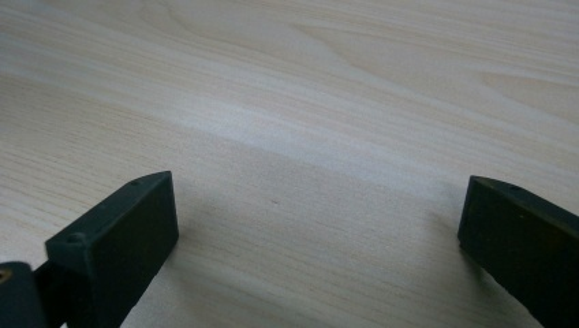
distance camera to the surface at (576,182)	3.8 in
